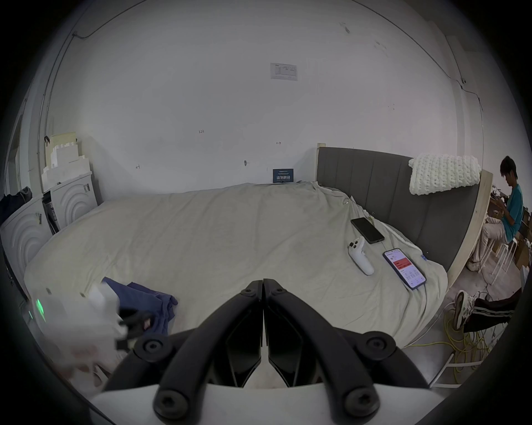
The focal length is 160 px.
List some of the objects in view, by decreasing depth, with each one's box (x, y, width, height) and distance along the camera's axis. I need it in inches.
1. dark blue sign: [273, 169, 21, 14]; 50.8 in
2. black smartphone: [351, 217, 34, 27]; 19.0 in
3. white game controller: [348, 236, 26, 40]; 16.0 in

